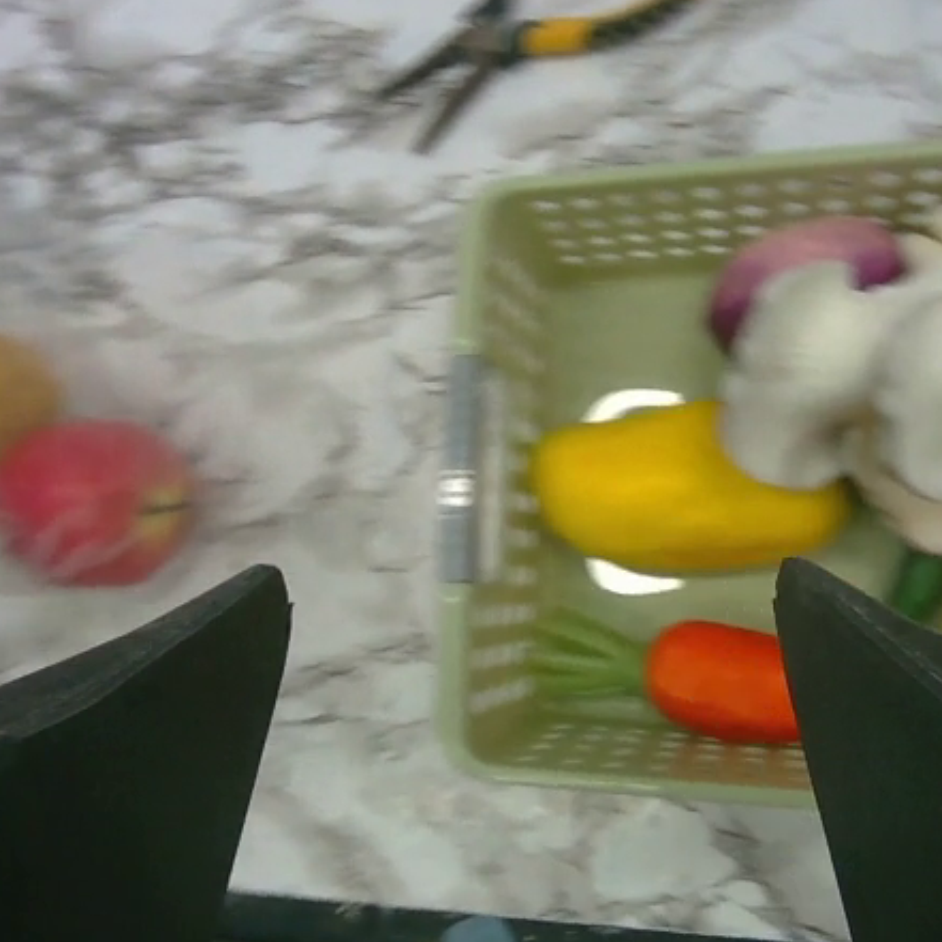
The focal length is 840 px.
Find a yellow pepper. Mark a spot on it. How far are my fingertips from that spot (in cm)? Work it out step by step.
Where the fingertips would meet: at (528, 585), depth ≈ 14.9 cm
Yellow pepper: at (639, 490), depth ≈ 30.5 cm
Forward = object depth − fingertip depth = 30.5 − 14.9 = 15.6 cm
Right of the fingertips ≈ 3.4 cm
Down from the fingertips ≈ -1.4 cm
Distance = √(forward² + right² + down²) = √(15.6² + 3.4² + (-1.4)²) = 16.0 cm
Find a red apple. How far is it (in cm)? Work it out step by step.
Pixel: (90, 496)
Opposite edges: (90, 421), (90, 584)
Span in the image = 584 − 421 = 163 px
Real span ≈ 7.2 cm
Distance = focal length × real span ÷ span in the image = 840 × 7.2 ÷ 163 = 37.1 cm
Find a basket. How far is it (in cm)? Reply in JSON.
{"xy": [588, 268], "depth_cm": 36.1}
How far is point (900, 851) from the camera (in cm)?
9.5
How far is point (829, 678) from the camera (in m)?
0.119
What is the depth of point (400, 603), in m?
0.381
